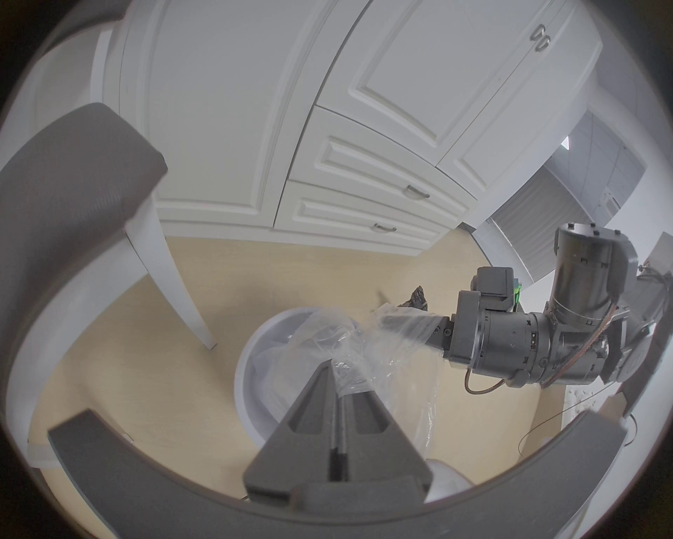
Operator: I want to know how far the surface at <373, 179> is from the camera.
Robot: 47.1 cm
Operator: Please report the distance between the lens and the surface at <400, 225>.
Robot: 68.6 cm
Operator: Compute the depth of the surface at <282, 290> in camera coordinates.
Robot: 53.5 cm
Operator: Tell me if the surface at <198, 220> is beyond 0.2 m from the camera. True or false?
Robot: True
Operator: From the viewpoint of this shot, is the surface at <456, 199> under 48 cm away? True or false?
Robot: False
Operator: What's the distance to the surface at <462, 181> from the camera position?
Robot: 54.1 cm
